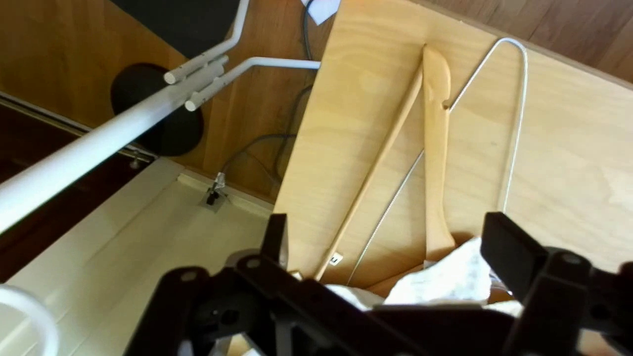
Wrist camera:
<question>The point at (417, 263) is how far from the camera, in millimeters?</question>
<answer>422 mm</answer>
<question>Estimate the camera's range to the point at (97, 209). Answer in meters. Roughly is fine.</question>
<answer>1.17 m</answer>
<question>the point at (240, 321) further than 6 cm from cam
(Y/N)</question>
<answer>Y</answer>
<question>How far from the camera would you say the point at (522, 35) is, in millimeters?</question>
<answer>939 mm</answer>
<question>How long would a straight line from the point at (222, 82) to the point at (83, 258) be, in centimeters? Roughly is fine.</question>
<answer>71 cm</answer>
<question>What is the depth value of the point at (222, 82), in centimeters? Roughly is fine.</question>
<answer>71 cm</answer>
